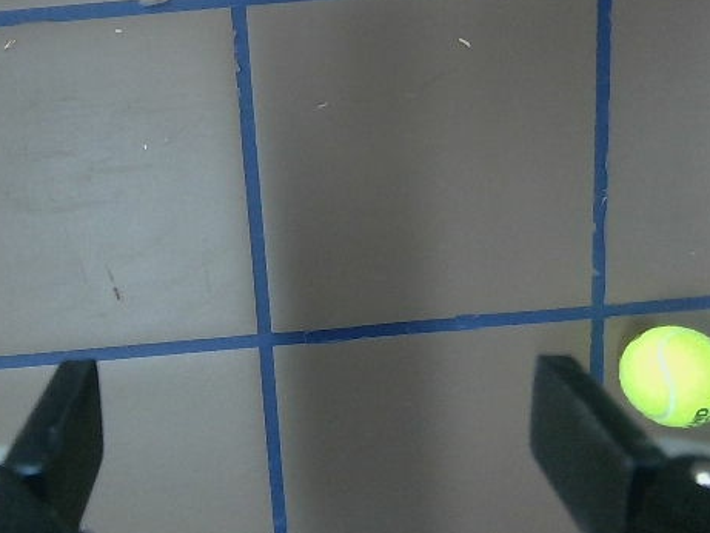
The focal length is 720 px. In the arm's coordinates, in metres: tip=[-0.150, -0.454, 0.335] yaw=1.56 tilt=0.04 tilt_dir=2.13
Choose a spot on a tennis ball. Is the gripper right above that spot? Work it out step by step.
Tennis ball: pixel (676, 375)
Spot straight below the gripper: (276, 161)
Error right in the image ≈ 0.255 m
Error up in the image ≈ -0.137 m
Image right, in the arm's axes = (cos(yaw), sin(yaw)) = (cos(1.56), sin(1.56)) = (0.011, 1.000)
Image up, in the arm's axes = (-sin(yaw), cos(yaw)) = (-1.000, 0.011)
Move = error right × image right + error up × image up = 0.255 × (0.011, 1.000) + (-0.137) × (-1.000, 0.011) = (0.140, 0.253) m
Goal = tip + move = (-0.150, -0.454) + (0.140, 0.253) = (-0.010, -0.201) m
Distance to move = √(0.140² + 0.253²) = 0.289 m
Lined up (within 0.02 m)? 0.289 ≥ 0.02, so no
